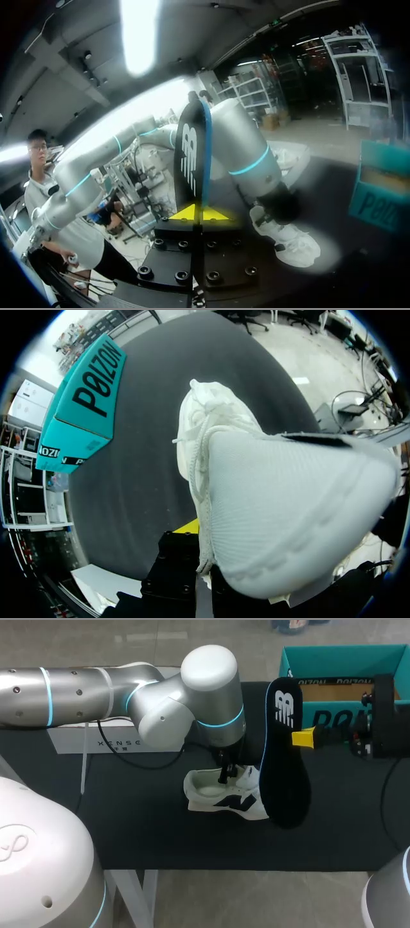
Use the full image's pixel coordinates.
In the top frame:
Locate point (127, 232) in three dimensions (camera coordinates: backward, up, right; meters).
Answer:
(-1.923, -1.410, -1.336)

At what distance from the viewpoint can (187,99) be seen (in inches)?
176.01

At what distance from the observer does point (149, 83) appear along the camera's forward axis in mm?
3923

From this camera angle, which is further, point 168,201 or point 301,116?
point 301,116

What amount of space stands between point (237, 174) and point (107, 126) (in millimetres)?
4747

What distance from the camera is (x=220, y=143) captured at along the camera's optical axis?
0.225 m

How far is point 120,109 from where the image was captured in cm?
375.4

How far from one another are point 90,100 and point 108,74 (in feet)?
4.282

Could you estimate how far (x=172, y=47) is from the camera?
9.285ft

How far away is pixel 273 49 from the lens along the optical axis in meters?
2.877

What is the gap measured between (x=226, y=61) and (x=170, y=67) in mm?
2038

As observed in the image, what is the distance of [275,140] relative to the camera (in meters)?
2.590

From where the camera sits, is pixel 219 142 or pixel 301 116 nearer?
pixel 219 142

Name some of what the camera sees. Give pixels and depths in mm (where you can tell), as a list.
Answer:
- insole (193, 155)
- shoe (290, 242): 251 mm

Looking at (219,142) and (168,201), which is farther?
(168,201)

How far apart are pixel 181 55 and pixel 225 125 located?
470.6cm

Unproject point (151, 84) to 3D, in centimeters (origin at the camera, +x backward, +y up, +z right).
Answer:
(-397.4, 238.3, -168.4)

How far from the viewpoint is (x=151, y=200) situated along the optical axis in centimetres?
223.0
